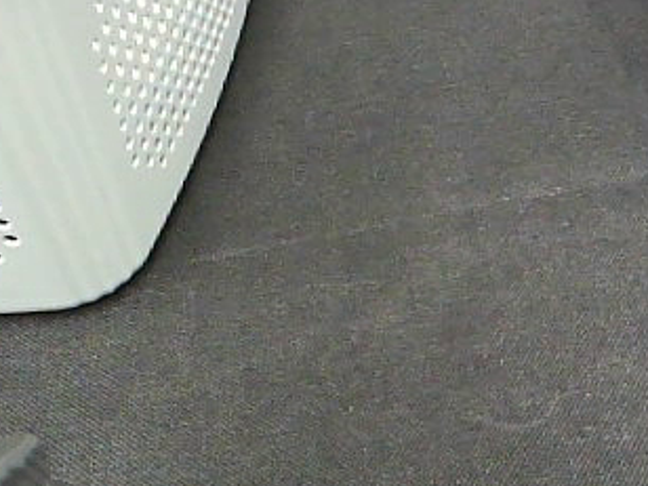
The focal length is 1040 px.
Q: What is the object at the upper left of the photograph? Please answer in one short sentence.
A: It is a pale grey, basket-like item with rows of small holes.
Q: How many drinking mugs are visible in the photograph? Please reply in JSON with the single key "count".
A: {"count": 0}
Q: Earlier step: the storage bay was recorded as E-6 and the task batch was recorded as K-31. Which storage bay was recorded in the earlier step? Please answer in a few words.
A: Storage bay E-6
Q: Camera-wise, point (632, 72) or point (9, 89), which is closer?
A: Point (9, 89).
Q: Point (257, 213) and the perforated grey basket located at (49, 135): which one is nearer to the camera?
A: The perforated grey basket located at (49, 135).
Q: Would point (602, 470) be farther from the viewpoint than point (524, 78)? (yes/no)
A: No.
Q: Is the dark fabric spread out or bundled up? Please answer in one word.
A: Spread
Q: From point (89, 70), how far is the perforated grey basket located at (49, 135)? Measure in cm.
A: 2.6 cm.
